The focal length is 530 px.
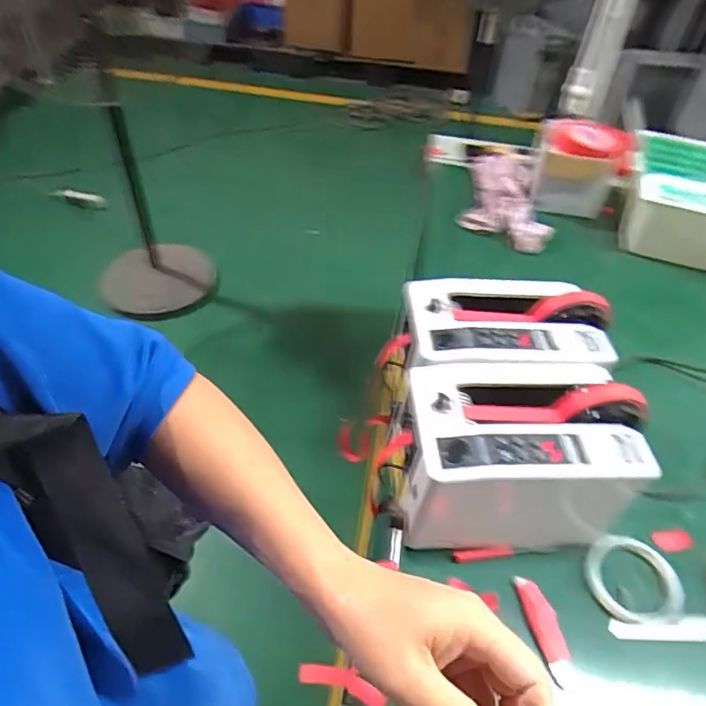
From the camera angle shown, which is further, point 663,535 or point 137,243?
point 137,243

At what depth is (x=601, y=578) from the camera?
54.5 centimetres

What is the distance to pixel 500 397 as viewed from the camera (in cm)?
53.8

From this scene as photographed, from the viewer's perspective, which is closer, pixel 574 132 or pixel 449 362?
pixel 449 362

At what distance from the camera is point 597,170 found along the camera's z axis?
3.321 feet

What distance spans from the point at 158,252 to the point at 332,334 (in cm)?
73.1

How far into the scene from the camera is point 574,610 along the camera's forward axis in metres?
0.53

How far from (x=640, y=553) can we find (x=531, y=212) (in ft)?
2.21

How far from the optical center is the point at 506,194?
1.01 m

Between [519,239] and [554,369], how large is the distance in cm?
44.9

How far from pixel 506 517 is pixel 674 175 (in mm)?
863

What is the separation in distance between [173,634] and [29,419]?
0.15m

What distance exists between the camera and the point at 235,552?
928 mm

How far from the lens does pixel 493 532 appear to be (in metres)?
0.55

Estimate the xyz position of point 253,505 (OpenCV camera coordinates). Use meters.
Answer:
(-0.054, 0.083, 0.287)

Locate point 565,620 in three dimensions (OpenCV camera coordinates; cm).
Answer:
(21.2, 26.7, 52.6)

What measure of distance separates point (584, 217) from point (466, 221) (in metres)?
0.25

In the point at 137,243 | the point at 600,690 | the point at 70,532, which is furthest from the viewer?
the point at 137,243

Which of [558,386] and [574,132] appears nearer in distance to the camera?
[558,386]

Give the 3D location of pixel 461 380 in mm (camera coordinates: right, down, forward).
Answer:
(111, 28, 536)

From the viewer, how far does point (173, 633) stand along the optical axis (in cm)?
30.4

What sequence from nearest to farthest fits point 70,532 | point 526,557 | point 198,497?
point 70,532, point 198,497, point 526,557

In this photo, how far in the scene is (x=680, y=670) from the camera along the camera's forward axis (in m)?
0.49
